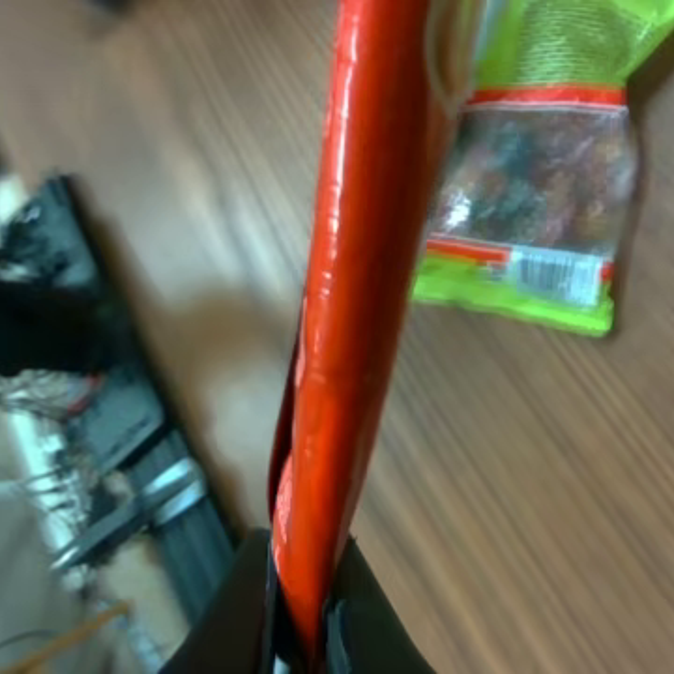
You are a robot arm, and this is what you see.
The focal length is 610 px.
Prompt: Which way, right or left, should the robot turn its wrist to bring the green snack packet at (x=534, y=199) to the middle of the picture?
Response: Right.

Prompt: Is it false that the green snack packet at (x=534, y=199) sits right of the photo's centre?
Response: No.

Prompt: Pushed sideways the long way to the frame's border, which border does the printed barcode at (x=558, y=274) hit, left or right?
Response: Left.

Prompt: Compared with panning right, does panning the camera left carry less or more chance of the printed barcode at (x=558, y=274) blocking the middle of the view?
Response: Less.

